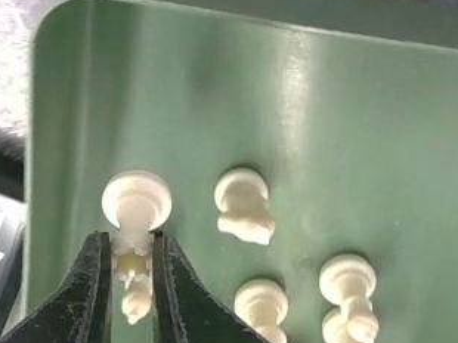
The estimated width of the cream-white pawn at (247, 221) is 1.6 cm.
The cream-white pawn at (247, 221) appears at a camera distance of 19.5 cm.
